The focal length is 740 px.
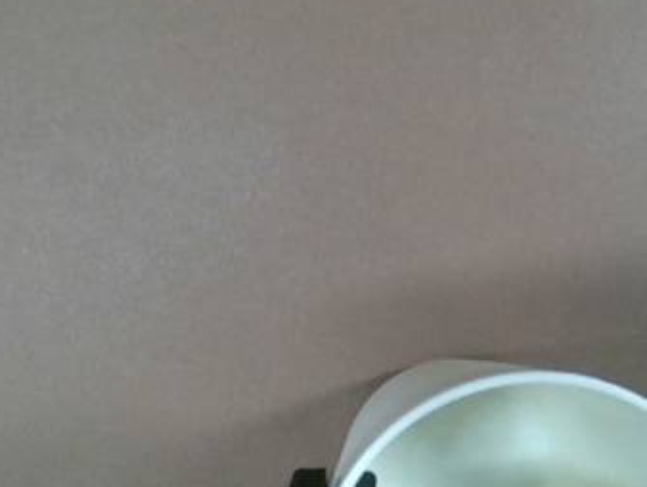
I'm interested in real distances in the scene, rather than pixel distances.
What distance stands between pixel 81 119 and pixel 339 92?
71 millimetres

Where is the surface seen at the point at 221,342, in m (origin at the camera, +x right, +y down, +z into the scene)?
(-0.028, 0.027, 0.205)

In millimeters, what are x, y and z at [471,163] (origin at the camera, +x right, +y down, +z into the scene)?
(41, -22, 202)

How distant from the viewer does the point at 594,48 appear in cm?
20.0

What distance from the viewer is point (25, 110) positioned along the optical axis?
21.0 cm

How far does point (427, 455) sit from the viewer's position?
201 mm

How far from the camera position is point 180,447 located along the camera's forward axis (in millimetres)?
205

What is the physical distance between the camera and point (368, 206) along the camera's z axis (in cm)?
20.3

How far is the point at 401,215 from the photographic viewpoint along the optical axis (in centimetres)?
20.3

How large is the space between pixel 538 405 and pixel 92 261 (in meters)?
0.127

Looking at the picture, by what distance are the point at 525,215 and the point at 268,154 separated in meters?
0.072

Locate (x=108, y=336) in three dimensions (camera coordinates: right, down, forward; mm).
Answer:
(-59, 26, 207)

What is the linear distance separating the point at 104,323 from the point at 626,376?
0.473ft

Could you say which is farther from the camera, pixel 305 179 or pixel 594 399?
pixel 305 179

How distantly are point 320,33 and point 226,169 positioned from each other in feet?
0.149

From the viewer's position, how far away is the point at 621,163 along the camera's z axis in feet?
0.653

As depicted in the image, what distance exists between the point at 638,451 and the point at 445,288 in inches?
2.53

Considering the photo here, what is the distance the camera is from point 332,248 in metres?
0.204

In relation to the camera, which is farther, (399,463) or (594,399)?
(399,463)

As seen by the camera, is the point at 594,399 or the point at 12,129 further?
the point at 12,129

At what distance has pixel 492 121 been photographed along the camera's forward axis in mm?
202
